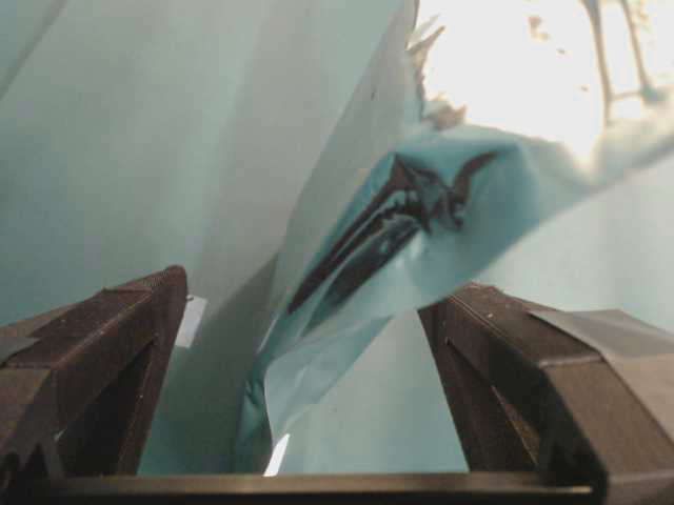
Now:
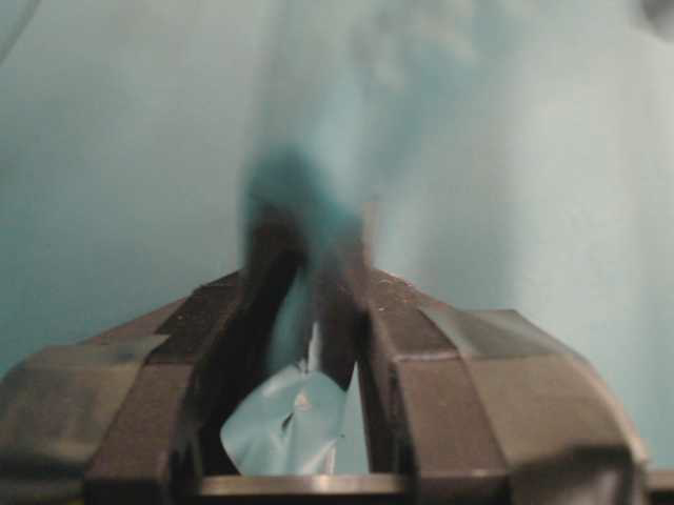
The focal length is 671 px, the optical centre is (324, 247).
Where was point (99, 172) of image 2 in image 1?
[124, 167]
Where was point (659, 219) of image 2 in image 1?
[629, 238]
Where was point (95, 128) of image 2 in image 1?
[121, 128]
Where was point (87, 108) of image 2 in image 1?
[115, 110]
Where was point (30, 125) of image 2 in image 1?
[62, 122]
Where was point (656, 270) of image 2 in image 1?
[625, 284]
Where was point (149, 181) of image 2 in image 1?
[168, 178]
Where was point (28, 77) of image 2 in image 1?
[62, 78]
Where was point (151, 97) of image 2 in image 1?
[173, 103]
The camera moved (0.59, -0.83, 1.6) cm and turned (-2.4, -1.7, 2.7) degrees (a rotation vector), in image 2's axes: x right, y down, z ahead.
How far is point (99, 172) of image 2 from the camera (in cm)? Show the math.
Match in image 1: (124, 167)
Lens distortion: small
Corrected for the turn = (124, 167) rotated by (2.4, 1.7, -2.7) degrees = (140, 148)
Disparity in x = 140 - 99 = 41 px
Pixels from centre = 140 - 324 = -184 px
Depth = (focal length * move right - pixels from centre * move ahead) / disparity = (671 * 0.59 - (-184) * 1.6) / 41 = (395.89 - (-294.4)) / 41 = 690.29 / 41 = 16.8 cm
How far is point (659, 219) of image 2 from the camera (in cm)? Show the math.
Match in image 1: (629, 238)
Lens distortion: small
Corrected for the turn = (629, 238) rotated by (2.4, 1.7, -2.7) degrees = (653, 194)
Disparity in y = 194 - 219 = -25 px
Pixels from centre = 194 - 247 = -53 px
Depth = (focal length * move down - pixels from centre * move ahead) / disparity = (671 * (-0.83) - (-53) * 1.6) / (-25) = (-556.93 - (-84.8)) / (-25) = -472.13 / (-25) = 18.9 cm
